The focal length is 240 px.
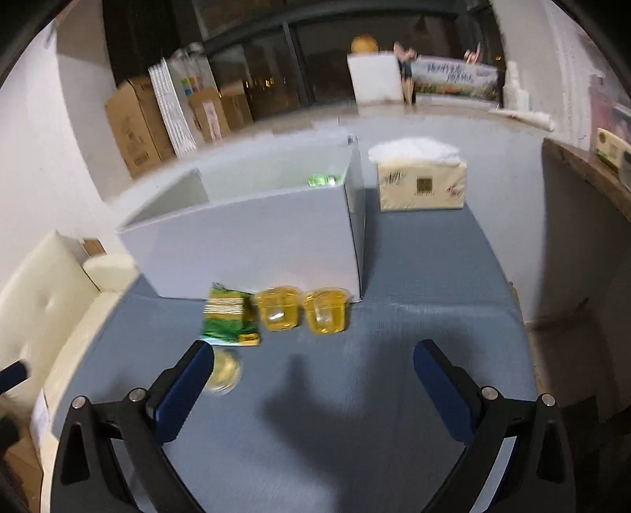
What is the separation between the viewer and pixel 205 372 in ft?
0.30

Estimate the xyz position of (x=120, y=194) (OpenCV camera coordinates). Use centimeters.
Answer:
(-66.2, -27.2, 61.9)

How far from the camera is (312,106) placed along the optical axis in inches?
32.80

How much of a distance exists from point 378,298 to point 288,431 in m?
0.15

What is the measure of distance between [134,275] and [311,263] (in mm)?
863

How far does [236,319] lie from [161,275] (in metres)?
0.13

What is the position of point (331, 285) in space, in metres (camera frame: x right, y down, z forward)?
(0.018, 0.012, 0.218)

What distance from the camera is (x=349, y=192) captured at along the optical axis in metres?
0.17

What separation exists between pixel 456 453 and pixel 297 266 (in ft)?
0.65

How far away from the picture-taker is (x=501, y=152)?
34.1 centimetres

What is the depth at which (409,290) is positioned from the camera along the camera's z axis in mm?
228

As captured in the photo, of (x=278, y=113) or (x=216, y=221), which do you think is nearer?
(x=216, y=221)

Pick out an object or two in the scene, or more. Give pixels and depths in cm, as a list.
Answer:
- green foil packet [230,315]: 22.5 cm

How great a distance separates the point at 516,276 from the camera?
528 millimetres

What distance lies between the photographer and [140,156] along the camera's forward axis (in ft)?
2.31

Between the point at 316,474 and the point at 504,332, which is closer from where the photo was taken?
the point at 316,474

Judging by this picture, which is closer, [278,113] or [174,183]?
[174,183]

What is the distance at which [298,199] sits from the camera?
163 millimetres
